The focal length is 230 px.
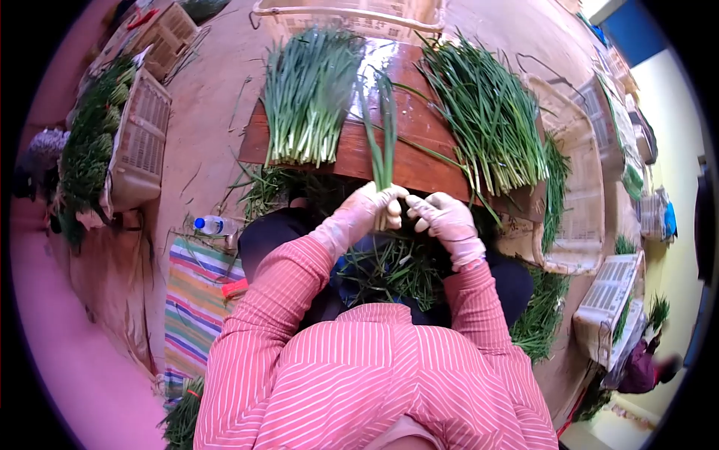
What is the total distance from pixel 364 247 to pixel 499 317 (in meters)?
0.351

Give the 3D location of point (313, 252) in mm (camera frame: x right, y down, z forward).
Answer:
(-68, 34, 315)

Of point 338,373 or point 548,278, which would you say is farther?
point 548,278

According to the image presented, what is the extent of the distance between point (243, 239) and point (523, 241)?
718 millimetres

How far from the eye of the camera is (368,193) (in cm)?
36.2

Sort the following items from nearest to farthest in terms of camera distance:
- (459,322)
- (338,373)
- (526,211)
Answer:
1. (338,373)
2. (459,322)
3. (526,211)

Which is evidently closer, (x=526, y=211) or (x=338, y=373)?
(x=338, y=373)

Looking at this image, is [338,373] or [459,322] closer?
[338,373]

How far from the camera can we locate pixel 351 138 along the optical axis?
47.3cm

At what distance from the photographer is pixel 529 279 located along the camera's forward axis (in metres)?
0.386

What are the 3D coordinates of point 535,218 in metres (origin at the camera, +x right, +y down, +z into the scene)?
(0.430, -0.025, 0.453)

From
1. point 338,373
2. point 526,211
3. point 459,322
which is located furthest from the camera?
point 526,211

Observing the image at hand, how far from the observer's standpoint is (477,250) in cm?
29.9

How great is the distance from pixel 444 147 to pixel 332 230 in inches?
12.38

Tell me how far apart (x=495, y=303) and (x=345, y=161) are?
0.388 m

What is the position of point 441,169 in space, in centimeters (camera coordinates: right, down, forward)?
(16.9, -12.4, 46.0)

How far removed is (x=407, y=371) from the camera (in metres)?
0.194

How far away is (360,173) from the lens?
46.6cm

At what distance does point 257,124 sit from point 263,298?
16.05 inches

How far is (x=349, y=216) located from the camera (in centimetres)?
33.8

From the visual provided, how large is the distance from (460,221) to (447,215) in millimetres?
23

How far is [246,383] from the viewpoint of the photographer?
0.164 m

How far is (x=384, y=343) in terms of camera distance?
234 millimetres
